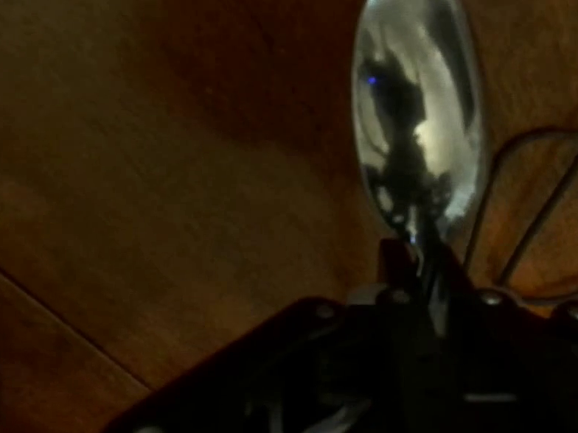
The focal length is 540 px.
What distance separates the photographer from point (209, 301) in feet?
0.690

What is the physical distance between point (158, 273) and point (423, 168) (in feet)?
0.345

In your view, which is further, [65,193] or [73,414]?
[73,414]

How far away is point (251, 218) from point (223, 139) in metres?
0.032

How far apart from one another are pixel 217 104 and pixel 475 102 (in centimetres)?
7.7

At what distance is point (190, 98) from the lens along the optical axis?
16.7 cm

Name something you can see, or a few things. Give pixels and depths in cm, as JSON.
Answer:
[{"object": "spoon", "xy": [421, 113], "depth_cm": 14.2}]

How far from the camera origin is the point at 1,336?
0.203 m

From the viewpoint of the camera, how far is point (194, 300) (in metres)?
0.209

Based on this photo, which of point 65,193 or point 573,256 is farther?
point 573,256

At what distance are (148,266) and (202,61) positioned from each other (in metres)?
0.077

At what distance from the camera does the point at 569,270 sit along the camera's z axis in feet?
0.757

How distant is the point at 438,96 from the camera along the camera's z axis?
14.0 centimetres

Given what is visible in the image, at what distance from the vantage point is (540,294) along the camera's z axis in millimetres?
236

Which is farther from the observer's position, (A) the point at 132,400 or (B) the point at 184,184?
(A) the point at 132,400

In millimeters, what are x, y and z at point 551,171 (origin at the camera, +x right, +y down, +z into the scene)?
(100, -17, 202)

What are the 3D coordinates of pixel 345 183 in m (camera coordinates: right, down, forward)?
(0.020, -0.012, 0.192)

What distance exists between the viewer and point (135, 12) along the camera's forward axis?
0.153 metres
